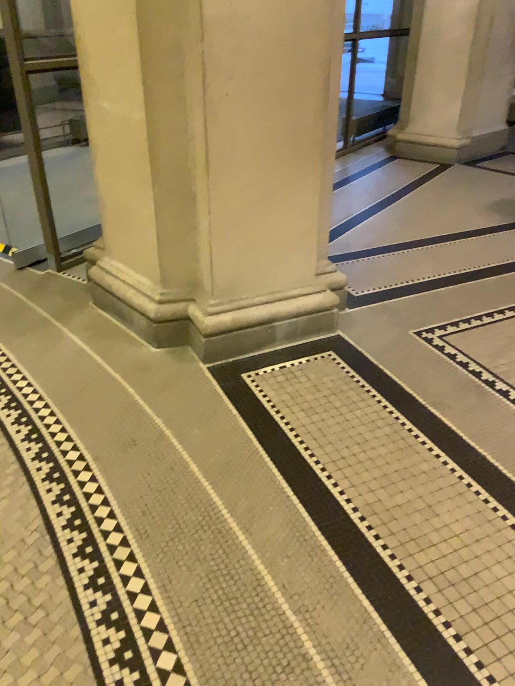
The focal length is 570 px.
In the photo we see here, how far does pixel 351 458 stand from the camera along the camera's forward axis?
2.07 m

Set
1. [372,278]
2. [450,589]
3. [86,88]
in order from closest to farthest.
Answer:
[450,589], [86,88], [372,278]

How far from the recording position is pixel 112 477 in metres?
1.98

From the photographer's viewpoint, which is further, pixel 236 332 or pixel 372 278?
pixel 372 278

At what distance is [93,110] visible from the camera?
2.64m

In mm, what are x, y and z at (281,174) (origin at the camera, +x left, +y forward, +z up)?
(-108, 2441, 694)

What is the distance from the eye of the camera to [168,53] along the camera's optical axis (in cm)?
219

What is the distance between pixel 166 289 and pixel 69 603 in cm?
148

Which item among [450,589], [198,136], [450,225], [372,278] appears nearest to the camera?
[450,589]

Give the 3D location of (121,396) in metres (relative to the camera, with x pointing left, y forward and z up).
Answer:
(0.57, 2.38, -0.26)

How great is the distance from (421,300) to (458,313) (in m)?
0.23

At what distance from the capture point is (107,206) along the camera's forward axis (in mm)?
2836

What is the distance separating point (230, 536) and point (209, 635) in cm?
33

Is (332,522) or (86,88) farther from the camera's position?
(86,88)

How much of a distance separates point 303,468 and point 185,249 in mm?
1176

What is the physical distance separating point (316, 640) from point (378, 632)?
165 mm

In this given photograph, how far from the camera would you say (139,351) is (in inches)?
106

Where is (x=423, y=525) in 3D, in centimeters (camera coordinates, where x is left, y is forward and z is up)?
(-53, 181, -60)

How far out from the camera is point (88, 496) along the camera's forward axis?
1903mm

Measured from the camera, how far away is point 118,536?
1764 mm

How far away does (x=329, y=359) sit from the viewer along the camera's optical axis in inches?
104

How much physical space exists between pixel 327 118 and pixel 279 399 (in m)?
1.21
